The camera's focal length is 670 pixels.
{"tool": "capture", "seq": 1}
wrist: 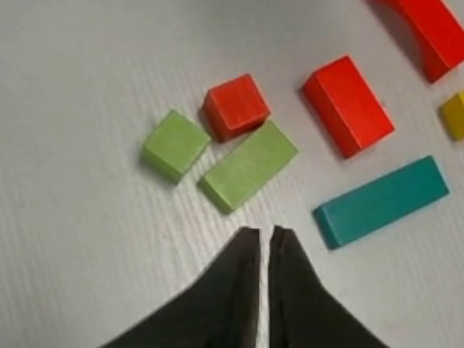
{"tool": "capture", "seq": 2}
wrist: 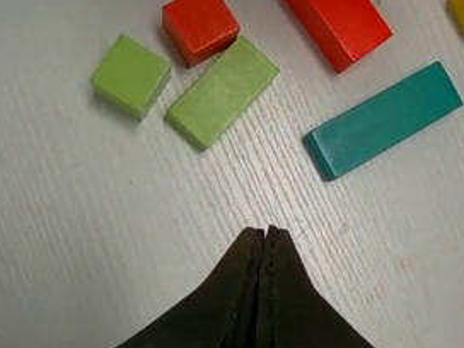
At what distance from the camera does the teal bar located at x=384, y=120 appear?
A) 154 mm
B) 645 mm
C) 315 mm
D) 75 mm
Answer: C
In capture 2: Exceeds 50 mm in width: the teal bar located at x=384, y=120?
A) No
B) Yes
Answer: A
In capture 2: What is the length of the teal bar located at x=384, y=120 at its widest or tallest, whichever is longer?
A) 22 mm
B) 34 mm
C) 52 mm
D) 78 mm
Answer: D
